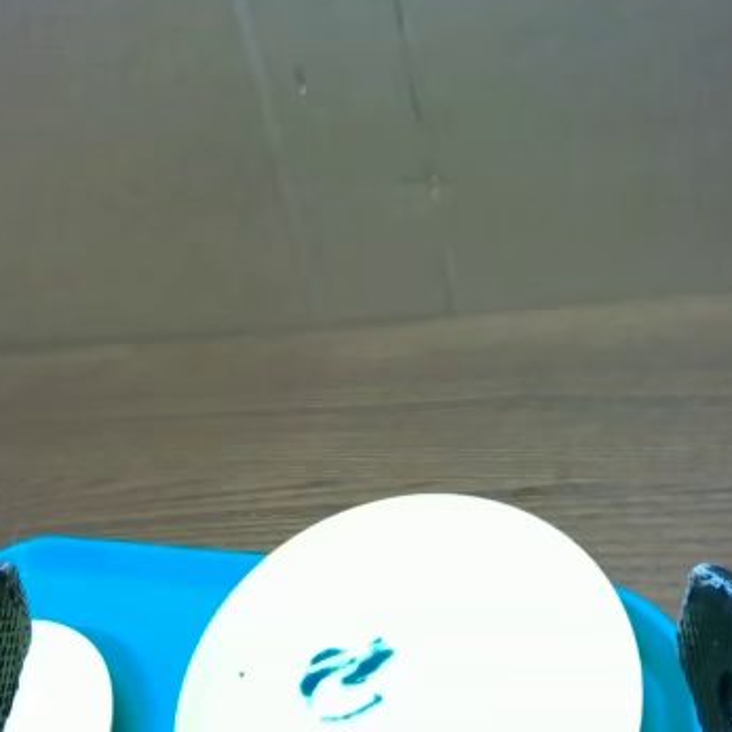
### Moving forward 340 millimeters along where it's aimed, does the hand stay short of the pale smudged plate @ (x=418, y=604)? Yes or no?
no

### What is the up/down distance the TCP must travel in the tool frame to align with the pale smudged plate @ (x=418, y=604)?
171 millimeters down

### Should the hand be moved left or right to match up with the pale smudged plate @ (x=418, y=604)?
right

